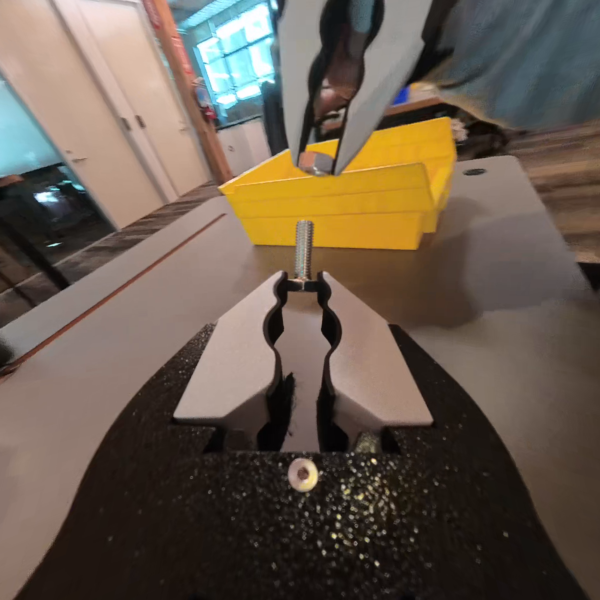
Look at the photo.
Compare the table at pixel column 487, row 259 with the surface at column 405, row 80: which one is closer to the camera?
the surface at column 405, row 80
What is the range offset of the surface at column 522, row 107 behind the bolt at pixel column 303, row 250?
approximately 80 mm
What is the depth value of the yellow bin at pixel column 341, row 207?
approximately 307 mm
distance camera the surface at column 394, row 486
approximately 48 mm
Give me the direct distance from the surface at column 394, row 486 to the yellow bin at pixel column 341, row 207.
approximately 299 mm
